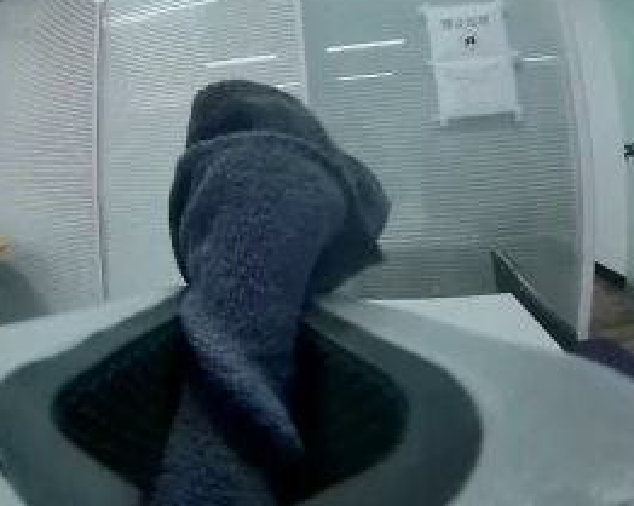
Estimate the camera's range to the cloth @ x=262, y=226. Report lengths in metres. approximately 0.10 metres
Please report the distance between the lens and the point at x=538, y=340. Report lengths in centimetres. approximately 77 centimetres
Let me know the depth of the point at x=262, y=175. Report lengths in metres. approximately 0.10 metres
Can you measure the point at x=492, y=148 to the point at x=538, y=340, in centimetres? approximately 96 centimetres
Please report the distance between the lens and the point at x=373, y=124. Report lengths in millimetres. approximately 1498 millimetres
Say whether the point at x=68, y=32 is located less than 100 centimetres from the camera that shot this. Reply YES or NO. NO
